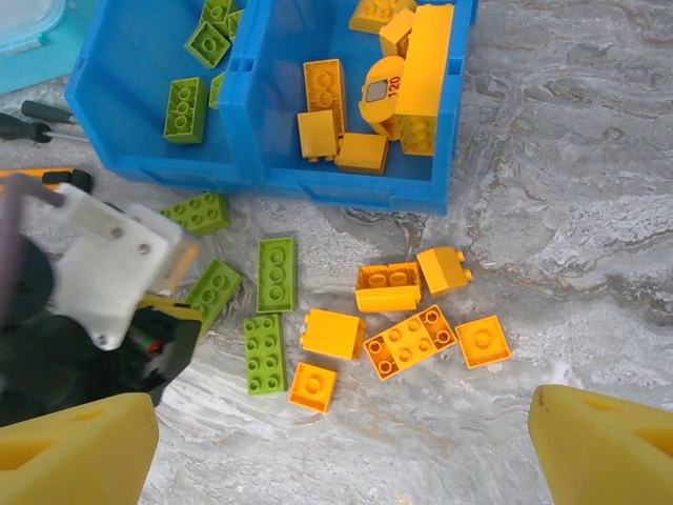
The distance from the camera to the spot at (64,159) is 46.1 cm.
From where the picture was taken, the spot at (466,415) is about 30.2 cm away.
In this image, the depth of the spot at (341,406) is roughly 32.4 cm.
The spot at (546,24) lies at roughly 36.3 cm from the camera.
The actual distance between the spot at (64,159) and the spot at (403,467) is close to 47.3 cm.
